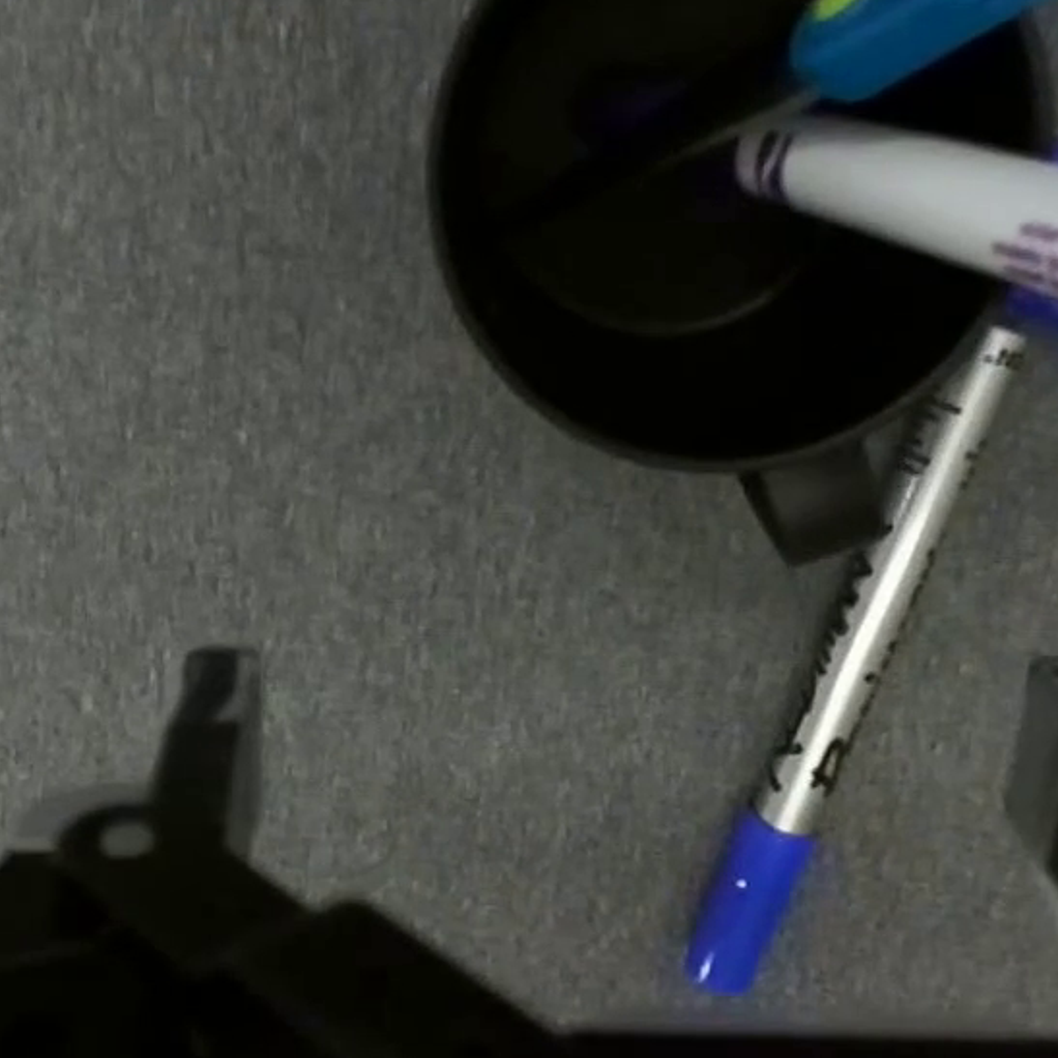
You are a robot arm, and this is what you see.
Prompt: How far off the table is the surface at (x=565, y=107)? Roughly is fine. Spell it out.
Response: Three centimetres

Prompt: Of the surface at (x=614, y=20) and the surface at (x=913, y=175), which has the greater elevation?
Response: The surface at (x=913, y=175)

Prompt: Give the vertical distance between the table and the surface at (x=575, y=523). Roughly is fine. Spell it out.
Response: Zero centimetres

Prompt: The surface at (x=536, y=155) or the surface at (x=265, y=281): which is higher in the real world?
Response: The surface at (x=536, y=155)

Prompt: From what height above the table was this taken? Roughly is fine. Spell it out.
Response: Thirty-one centimetres

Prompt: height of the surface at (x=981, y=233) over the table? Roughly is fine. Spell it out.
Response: Twelve centimetres

